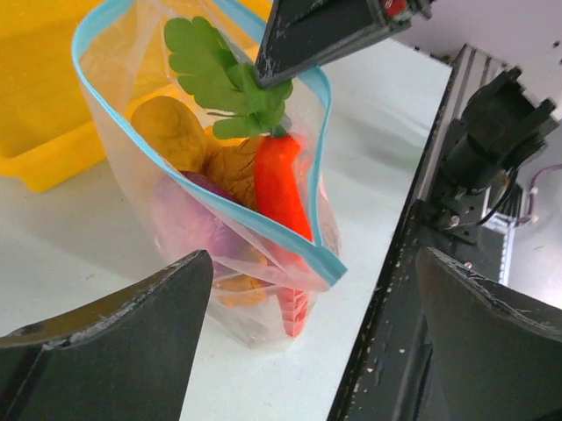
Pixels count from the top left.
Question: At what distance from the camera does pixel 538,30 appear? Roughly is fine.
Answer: 58 cm

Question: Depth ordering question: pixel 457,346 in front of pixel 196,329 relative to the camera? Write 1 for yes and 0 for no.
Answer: 1

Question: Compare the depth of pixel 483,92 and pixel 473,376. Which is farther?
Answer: pixel 483,92

